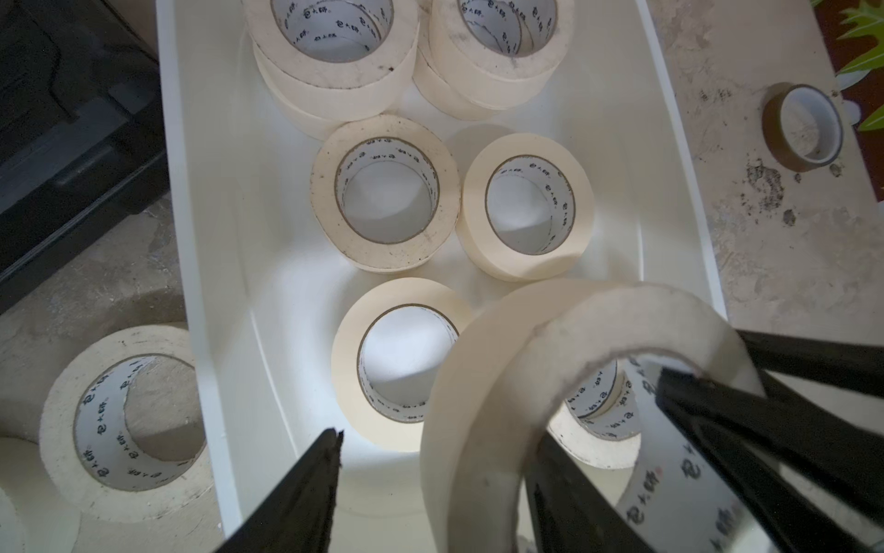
How far is the tape roll seen at (124, 486) from where the picture was taken? No need to be exact.
=> About 20cm
Which side would I find the tape roll seen at (124, 486) on relative to my fingers, left or right?
=> Left
How far do you have to raise or lower the gripper, in its own frame, to point straight at the tape roll seen at (124, 486)? No need to be exact.
=> Down: 12cm
